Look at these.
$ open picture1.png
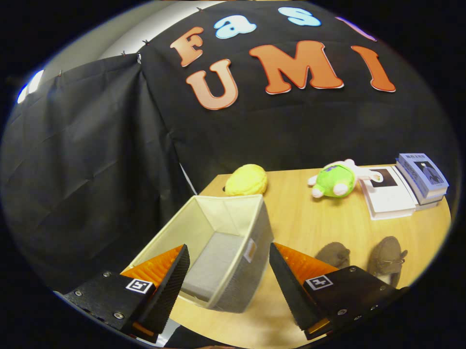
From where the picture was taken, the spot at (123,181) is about 0.731 m away.
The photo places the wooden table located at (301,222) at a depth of 0.406 m.
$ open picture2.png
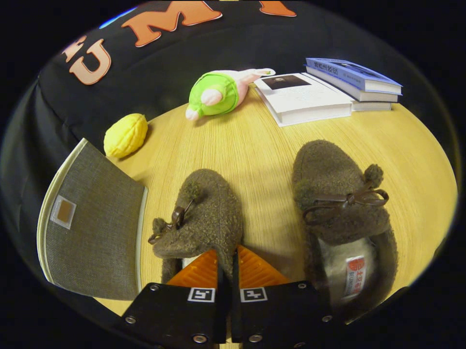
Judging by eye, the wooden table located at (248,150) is 0.258 m from the camera.
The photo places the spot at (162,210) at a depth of 0.243 m.
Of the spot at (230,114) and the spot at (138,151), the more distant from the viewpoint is the spot at (138,151).
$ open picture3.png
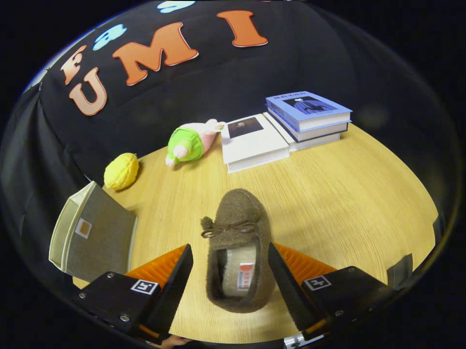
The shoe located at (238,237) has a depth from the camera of 0.177 m.
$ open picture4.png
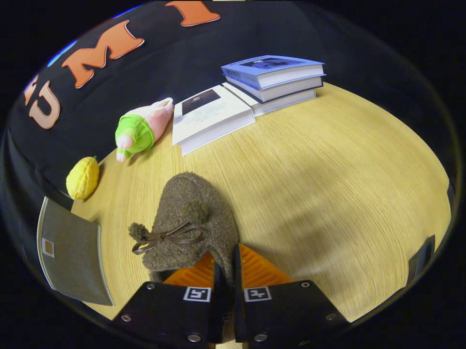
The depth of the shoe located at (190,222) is 0.126 m.
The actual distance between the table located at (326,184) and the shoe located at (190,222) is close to 0.154 m.
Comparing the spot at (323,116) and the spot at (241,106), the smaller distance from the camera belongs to the spot at (323,116).
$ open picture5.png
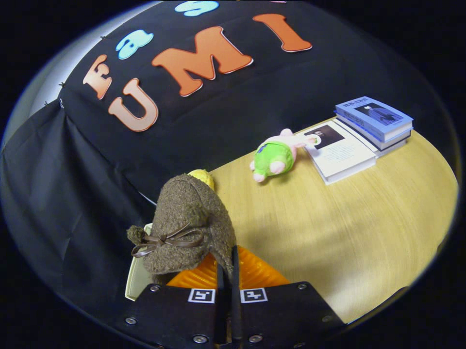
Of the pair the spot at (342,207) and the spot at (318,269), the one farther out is the spot at (342,207).
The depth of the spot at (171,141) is 0.766 m.
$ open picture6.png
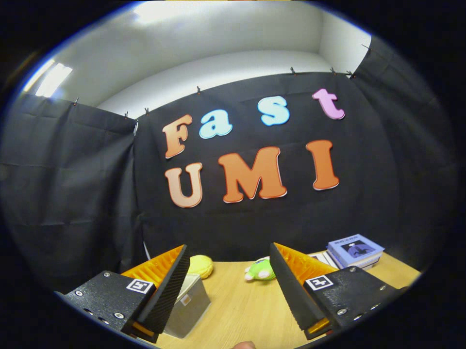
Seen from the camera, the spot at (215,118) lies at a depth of 1.049 m.
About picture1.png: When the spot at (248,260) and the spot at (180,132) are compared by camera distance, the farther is the spot at (180,132).
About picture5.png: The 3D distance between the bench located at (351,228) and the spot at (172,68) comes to 0.877 m.
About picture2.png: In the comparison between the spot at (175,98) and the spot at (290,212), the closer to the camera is the spot at (290,212).
